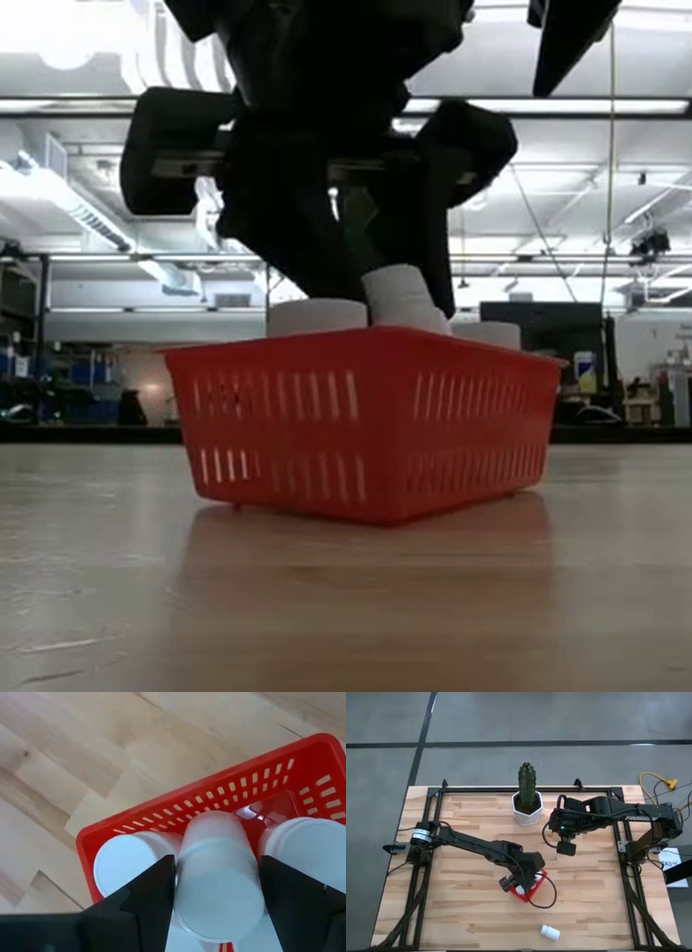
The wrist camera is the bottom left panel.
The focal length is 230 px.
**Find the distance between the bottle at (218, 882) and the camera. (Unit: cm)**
About 8.4 cm from the camera.

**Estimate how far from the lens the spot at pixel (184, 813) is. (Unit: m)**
Depth: 0.148 m.

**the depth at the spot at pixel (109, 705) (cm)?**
I'd say 20.8 cm.

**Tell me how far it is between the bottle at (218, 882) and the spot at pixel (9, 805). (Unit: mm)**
Around 228 mm, point to point.

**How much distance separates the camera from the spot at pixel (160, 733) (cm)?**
Looks like 19.3 cm.

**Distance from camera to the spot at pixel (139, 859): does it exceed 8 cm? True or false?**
True.

